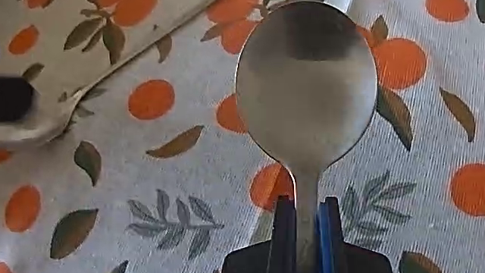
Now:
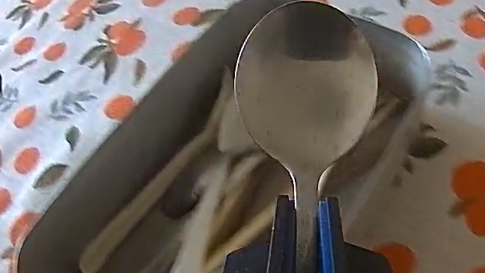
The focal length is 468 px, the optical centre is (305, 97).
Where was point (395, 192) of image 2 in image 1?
out of view
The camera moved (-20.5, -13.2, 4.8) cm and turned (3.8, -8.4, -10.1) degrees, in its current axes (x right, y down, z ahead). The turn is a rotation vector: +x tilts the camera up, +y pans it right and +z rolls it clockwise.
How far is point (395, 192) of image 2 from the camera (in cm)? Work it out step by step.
Match in image 1: out of view, so can't triangulate
Depth by eye ≈ 24.1 cm
